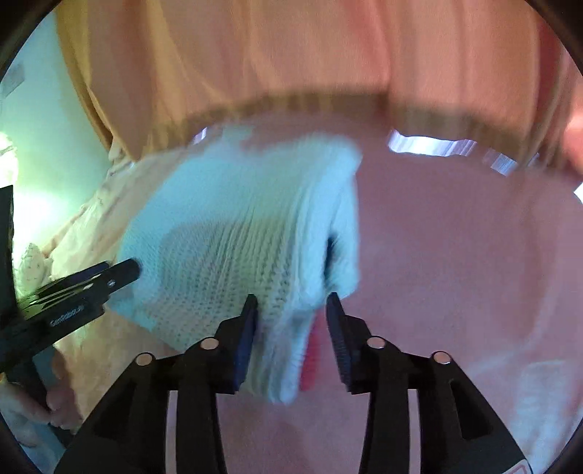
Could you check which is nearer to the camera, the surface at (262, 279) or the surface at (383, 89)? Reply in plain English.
The surface at (262, 279) sits closer.

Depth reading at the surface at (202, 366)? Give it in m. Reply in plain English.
The surface at (202, 366) sits about 0.066 metres away.

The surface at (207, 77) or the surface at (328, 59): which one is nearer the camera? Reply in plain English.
It's the surface at (328, 59).

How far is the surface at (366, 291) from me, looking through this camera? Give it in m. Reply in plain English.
Somewhere near 0.192 metres.

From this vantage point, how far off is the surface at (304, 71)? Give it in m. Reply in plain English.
It's 0.315 metres away.

